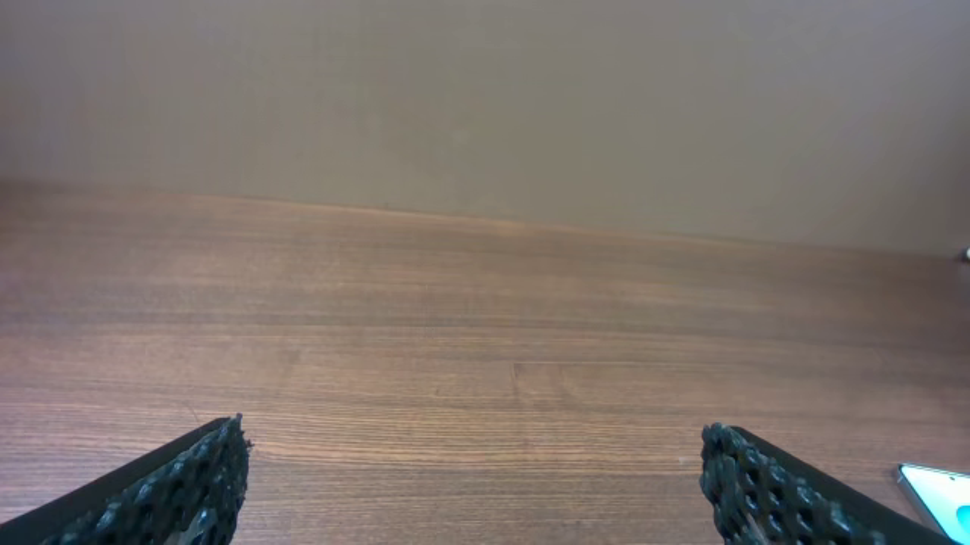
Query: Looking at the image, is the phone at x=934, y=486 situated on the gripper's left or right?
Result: Right.
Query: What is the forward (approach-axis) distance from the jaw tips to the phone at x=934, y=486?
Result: 0.157 metres.
